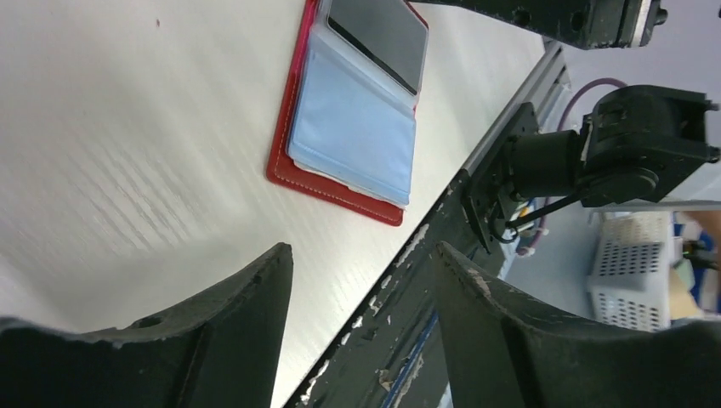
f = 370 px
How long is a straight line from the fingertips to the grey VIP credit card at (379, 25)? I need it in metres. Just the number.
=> 0.156
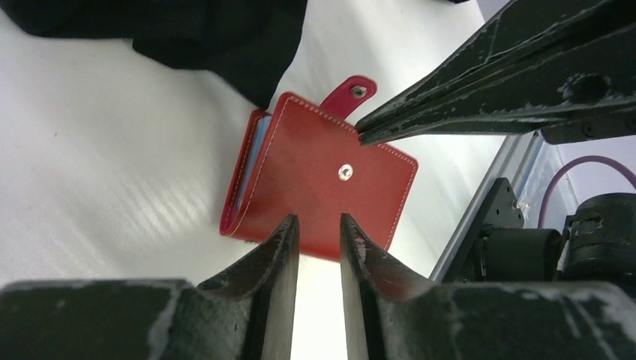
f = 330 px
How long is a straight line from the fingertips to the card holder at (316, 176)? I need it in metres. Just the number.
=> 0.030
